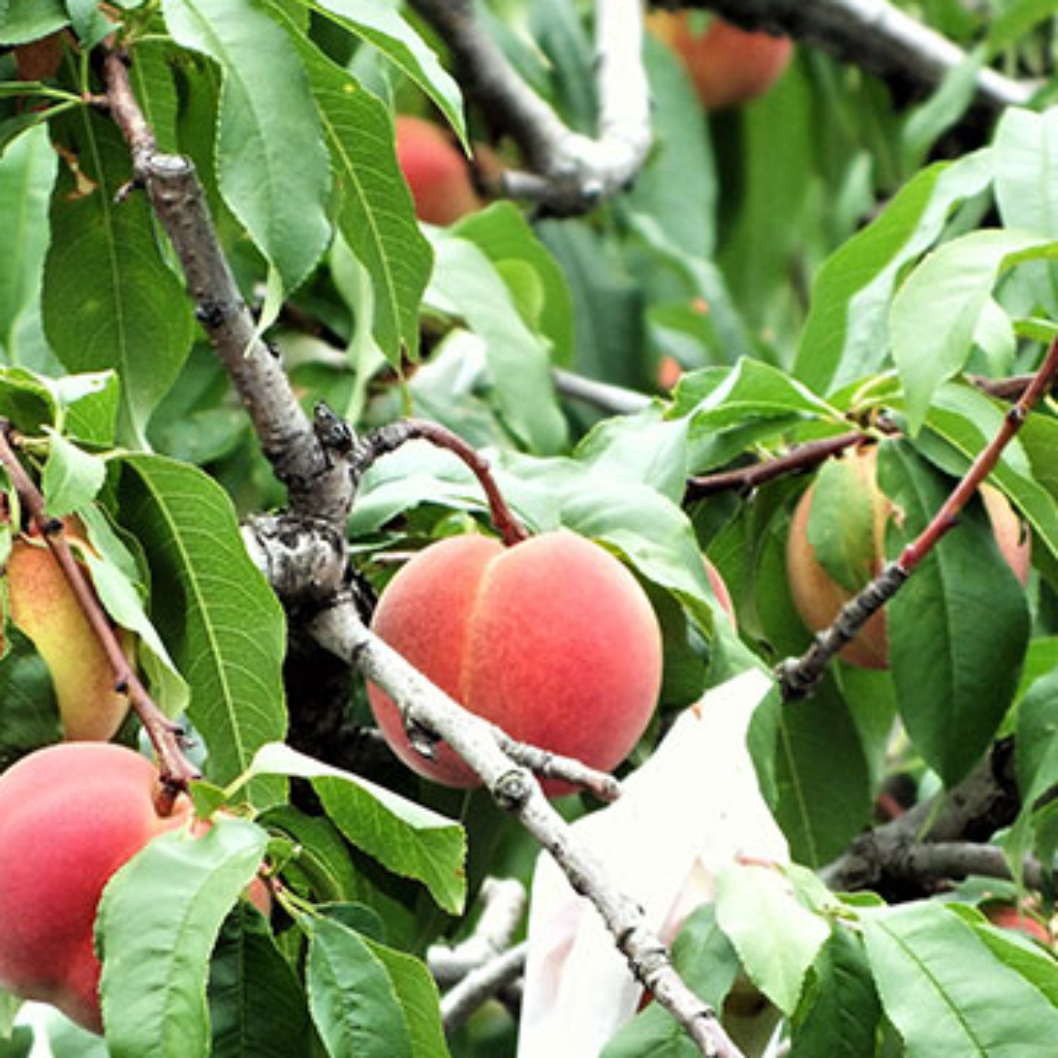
pixel [146, 768] vs the green leaf at [129, 286] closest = pixel [146, 768]
the fruit stem at [62, 550] depth (from camera) (mm) = 855
the peach at [524, 646] camera range (mm) = 934
pixel [951, 521] depth value (mm) = 996
pixel [672, 864] camera depth (mm) = 875
pixel [187, 518] depth (mm) = 884
